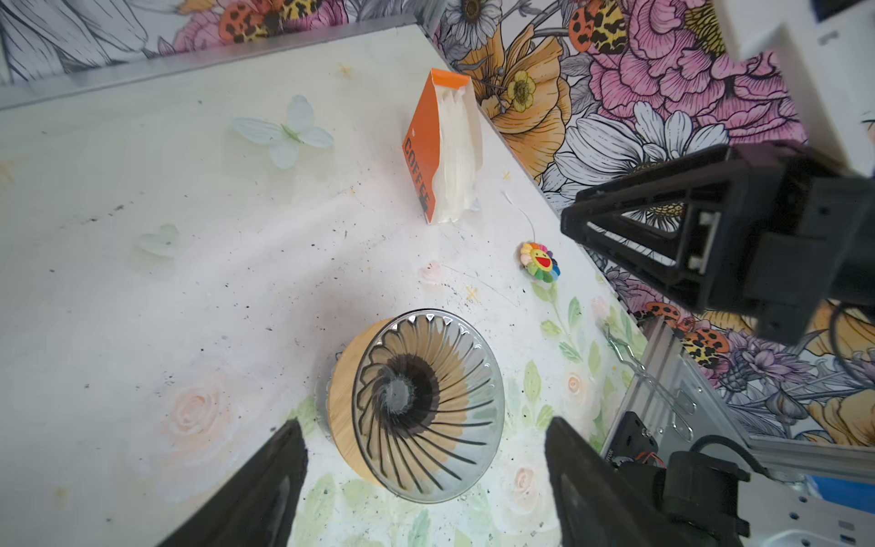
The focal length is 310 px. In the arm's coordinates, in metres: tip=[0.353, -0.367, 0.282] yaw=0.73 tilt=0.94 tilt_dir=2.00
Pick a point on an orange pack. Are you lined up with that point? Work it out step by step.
Orange pack: pixel (424, 143)
Where the gripper would land if lowered vertically: (357, 426)
Offset right in the image ≈ 0.077 m
Offset up in the image ≈ 0.306 m
Image right, in the arm's axes = (cos(yaw), sin(yaw)) = (cos(0.73), sin(0.73)) = (0.745, 0.667)
Image up, in the arm's axes = (-sin(yaw), cos(yaw)) = (-0.667, 0.745)
Move = offset right × image right + offset up × image up = 0.077 × (0.745, 0.667) + 0.306 × (-0.667, 0.745) = (-0.147, 0.279) m
Goal = tip + move = (0.353, -0.367) + (-0.147, 0.279) = (0.206, -0.088) m
Length of the move = √((-0.147)² + 0.279²) = 0.315 m
Lined up (within 0.02 m)? 0.315 ≥ 0.02, so no
